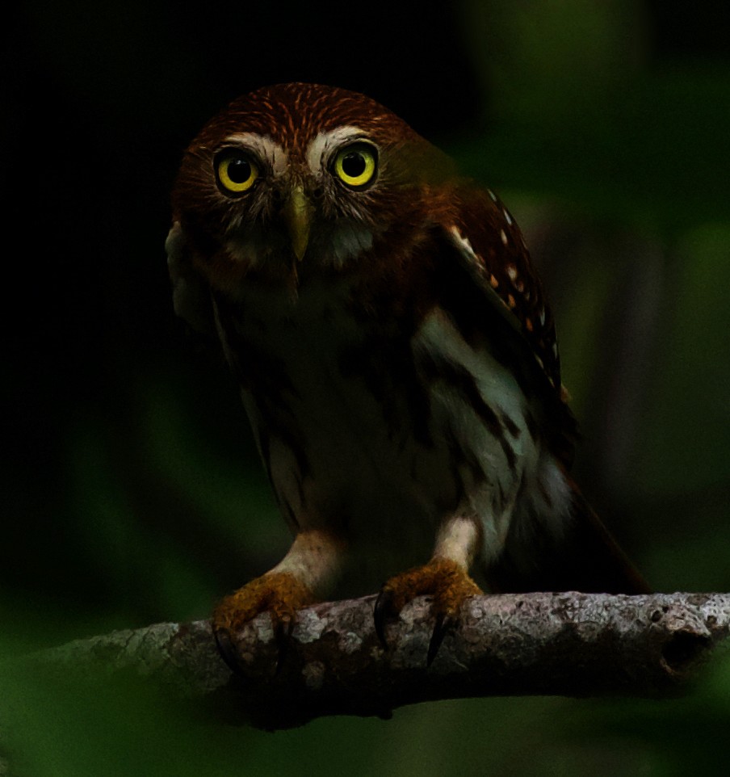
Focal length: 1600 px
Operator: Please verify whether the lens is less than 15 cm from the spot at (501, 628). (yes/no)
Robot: no
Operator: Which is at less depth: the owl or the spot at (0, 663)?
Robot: spot at (0, 663)
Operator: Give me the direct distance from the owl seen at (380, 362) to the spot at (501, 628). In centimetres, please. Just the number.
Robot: 7.9
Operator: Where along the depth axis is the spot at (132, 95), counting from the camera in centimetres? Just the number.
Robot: 19.8
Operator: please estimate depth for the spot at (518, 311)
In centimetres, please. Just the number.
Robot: 36.5
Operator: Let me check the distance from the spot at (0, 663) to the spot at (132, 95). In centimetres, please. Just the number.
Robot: 7.6
